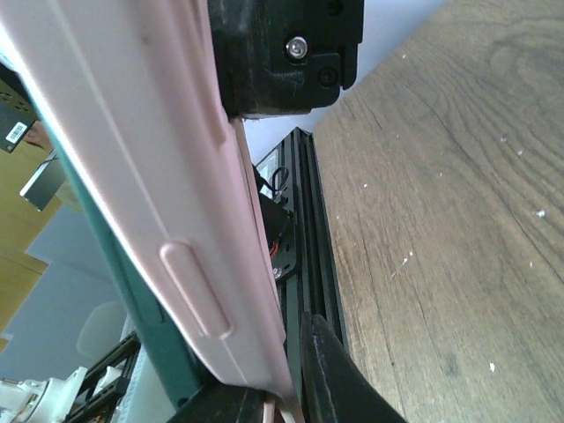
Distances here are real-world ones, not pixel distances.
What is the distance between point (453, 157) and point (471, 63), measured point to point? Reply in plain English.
Just about 14.6 cm.
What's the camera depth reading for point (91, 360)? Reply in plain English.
The camera is 120.9 cm from point (91, 360).
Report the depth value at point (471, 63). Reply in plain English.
That's 41.4 cm.
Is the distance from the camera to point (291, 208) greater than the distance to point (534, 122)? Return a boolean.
True
